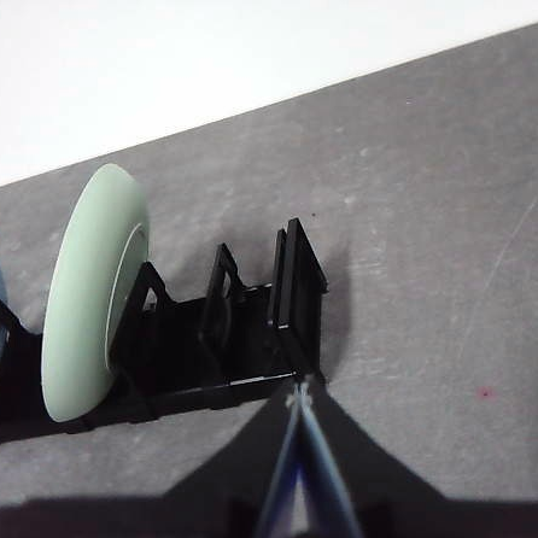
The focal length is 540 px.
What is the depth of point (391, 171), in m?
0.570
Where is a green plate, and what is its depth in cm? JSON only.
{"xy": [95, 291], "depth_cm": 34.6}
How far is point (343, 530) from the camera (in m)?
0.080
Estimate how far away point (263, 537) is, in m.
0.080
